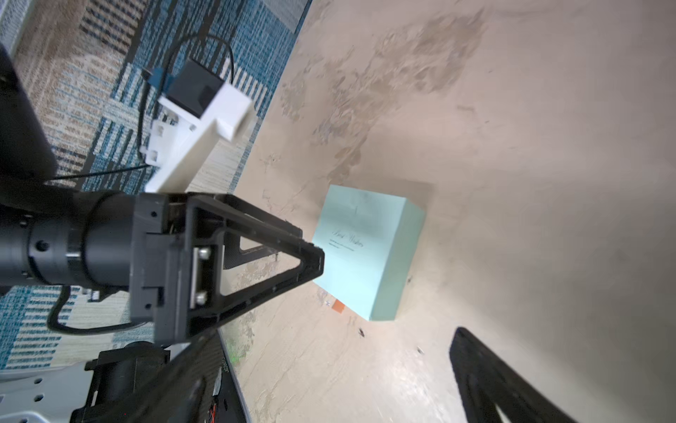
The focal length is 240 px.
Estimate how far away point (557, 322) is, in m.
0.14
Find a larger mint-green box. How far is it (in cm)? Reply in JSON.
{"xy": [369, 226], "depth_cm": 20.4}
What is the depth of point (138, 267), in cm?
12.5
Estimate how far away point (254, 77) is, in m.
0.57
